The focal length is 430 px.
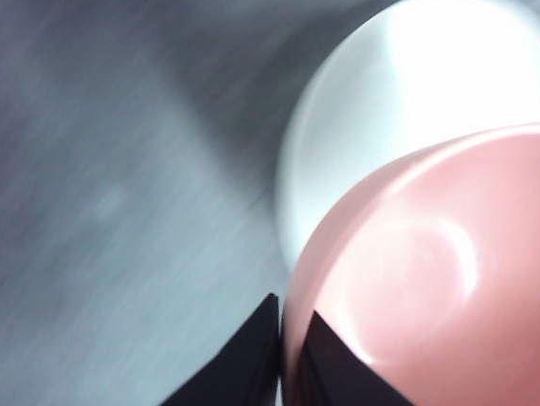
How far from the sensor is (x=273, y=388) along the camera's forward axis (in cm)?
10.5

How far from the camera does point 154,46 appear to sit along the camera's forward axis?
227 mm

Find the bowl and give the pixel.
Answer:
[449,278]

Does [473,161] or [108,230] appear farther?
[108,230]

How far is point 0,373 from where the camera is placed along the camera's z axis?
22.7 centimetres

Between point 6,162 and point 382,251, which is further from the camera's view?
point 6,162

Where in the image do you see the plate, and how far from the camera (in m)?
[421, 80], 0.257 m

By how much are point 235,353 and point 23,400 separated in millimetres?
202

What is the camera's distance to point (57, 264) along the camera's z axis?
0.228 metres

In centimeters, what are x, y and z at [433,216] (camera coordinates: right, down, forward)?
(5.9, 0.5, 15.5)

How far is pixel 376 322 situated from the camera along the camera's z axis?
0.503 ft

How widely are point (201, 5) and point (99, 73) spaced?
0.210 ft

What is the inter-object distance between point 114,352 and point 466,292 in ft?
0.600

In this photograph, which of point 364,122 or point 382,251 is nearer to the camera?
point 382,251

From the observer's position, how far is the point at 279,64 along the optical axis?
0.242 metres

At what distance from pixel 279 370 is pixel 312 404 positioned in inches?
0.82

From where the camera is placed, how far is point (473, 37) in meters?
0.252

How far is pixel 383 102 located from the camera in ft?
0.833

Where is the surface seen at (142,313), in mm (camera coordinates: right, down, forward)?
(-70, 61, 240)
